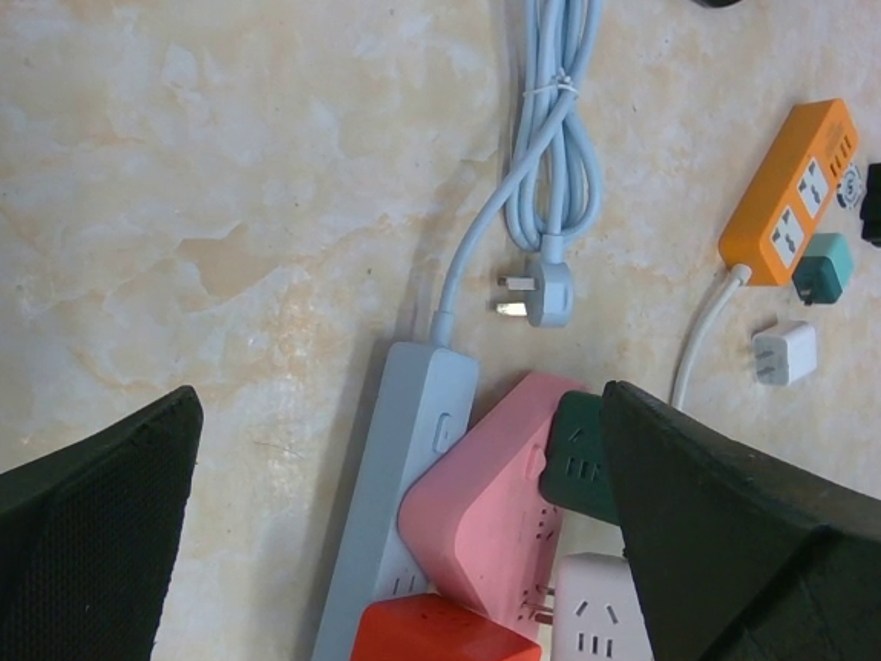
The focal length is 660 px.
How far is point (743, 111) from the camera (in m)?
0.483
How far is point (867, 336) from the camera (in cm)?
61.8
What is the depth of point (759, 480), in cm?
9.2
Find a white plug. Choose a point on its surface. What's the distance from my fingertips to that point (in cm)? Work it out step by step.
Where the fingertips would meet: at (404, 399), depth ~ 14.9 cm
White plug: at (783, 344), depth ~ 48.7 cm
Ahead = object depth - fingertip depth = 48.7 - 14.9 = 33.8 cm
Right of the fingertips ~ 28.1 cm
Down from the fingertips ~ 0.4 cm
Total distance = sqrt(ahead**2 + right**2 + down**2) = sqrt(33.8**2 + 28.1**2 + 0.4**2) = 44.0 cm
